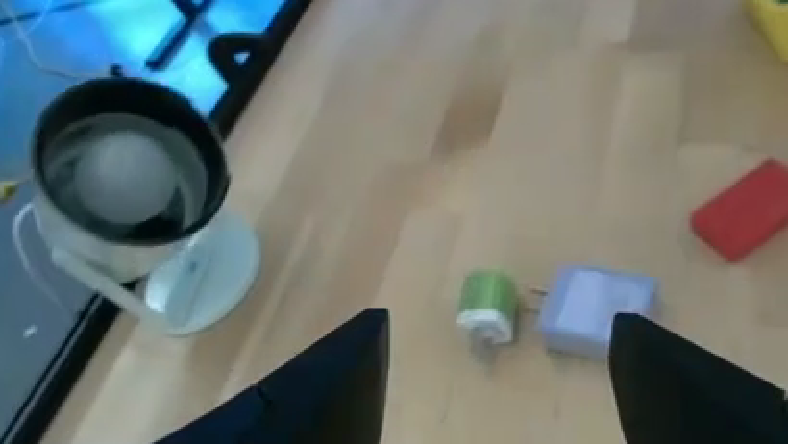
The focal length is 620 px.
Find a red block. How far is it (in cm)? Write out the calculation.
Position in the image: (769, 197)
Edges: (737, 183), (773, 235)
Size in the image = √((773 − 737)² + (235 − 183)²) = 63 px
True size ≈ 3.6 cm
Distance = focal length × true size ÷ size in the image = 620 × 3.6 ÷ 63 = 35.4 cm
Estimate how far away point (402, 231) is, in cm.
45.9
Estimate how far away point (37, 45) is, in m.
3.541
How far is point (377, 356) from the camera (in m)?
0.093
